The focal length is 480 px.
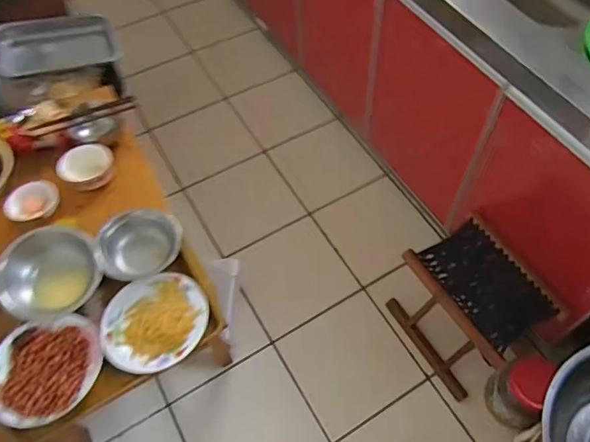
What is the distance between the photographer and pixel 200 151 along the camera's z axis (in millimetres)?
1781

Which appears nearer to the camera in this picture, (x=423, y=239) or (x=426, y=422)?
(x=426, y=422)

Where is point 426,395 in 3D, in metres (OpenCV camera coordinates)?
(0.351, 0.465, 1.261)

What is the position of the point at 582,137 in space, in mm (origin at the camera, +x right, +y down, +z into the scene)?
(479, -140, 769)

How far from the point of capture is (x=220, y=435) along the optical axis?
1266mm

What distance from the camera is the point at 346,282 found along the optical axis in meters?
1.461

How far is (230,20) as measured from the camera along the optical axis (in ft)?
7.225

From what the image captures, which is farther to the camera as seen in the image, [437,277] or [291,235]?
[291,235]

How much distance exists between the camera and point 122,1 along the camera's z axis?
2.267m

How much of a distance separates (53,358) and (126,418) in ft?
1.448

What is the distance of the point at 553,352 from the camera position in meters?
1.207

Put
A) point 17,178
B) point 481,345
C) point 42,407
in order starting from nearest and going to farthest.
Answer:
point 42,407 < point 481,345 < point 17,178

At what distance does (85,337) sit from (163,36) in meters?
1.581

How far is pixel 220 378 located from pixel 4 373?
0.535m

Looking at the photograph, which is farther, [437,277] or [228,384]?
[228,384]

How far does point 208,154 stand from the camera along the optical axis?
1.768 metres

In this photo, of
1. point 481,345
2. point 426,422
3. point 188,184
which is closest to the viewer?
point 481,345

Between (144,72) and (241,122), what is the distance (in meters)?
0.465

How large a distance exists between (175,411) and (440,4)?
3.820 feet

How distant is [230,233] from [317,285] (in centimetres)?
32.2

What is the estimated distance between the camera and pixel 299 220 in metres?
1.567

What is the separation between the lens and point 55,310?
0.965 m

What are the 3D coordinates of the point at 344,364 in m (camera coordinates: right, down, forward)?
(0.140, 0.403, 1.340)
